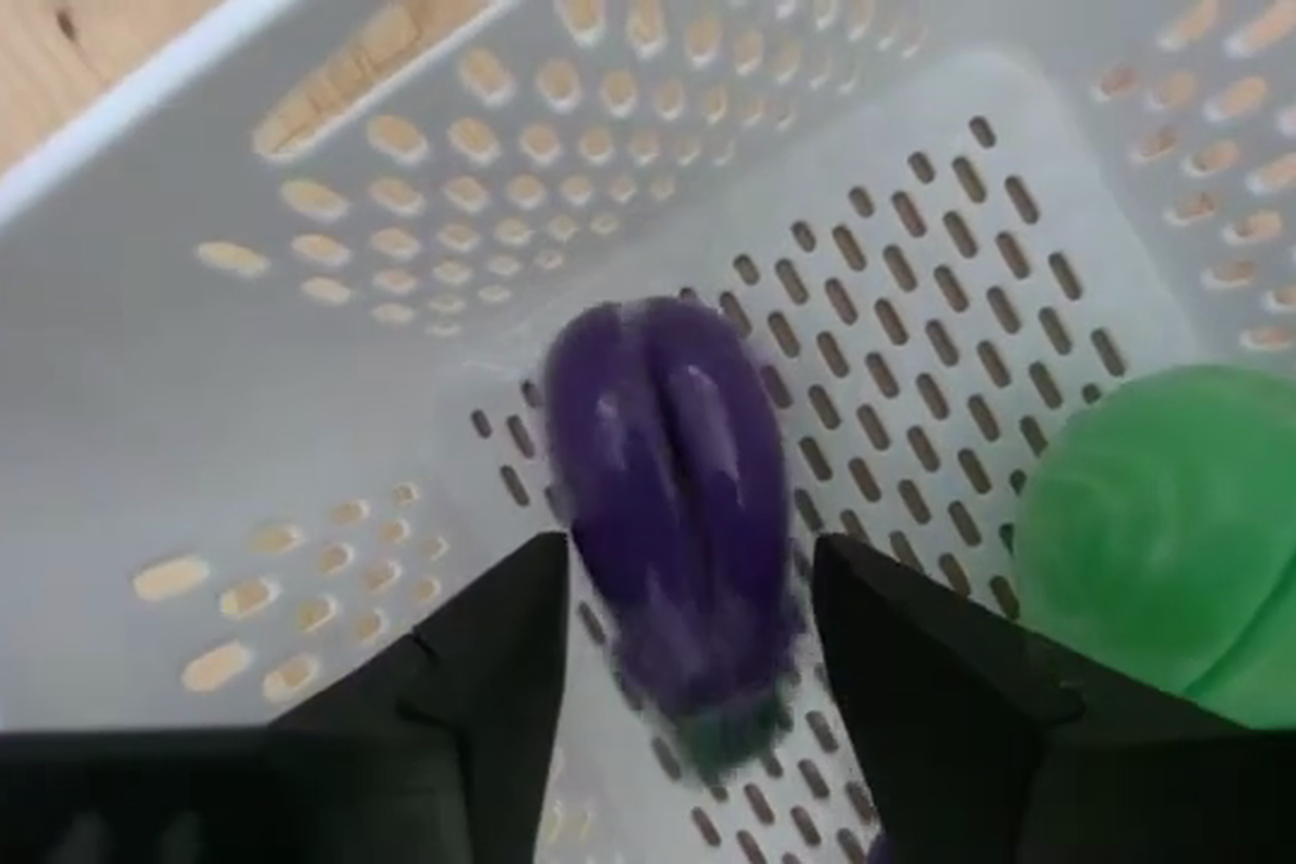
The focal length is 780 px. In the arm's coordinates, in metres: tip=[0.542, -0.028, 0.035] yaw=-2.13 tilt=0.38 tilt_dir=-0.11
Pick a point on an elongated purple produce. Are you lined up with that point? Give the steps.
Elongated purple produce: pixel (670, 507)
Where the gripper would land: (699, 575)
Error right in the picture ≈ -0.003 m
Error up in the picture ≈ 0.010 m
Picture right, in the arm's axes = (cos(yaw), sin(yaw)) = (cos(-2.13), sin(-2.13)) = (-0.531, -0.848)
Picture up, in the arm's axes = (-sin(yaw), cos(yaw)) = (0.848, -0.531)
Move = error right × picture right + error up × picture up = -0.003 × (-0.531, -0.848) + 0.010 × (0.848, -0.531) = (0.010, -0.003) m
New position = tip + move = (0.542, -0.028) + (0.010, -0.003) = (0.552, -0.031) m
Distance to move = √(0.010² + (-0.003)²) = 0.010 m
Lined up (within 0.02 m)? 0.010 < 0.02, so yes
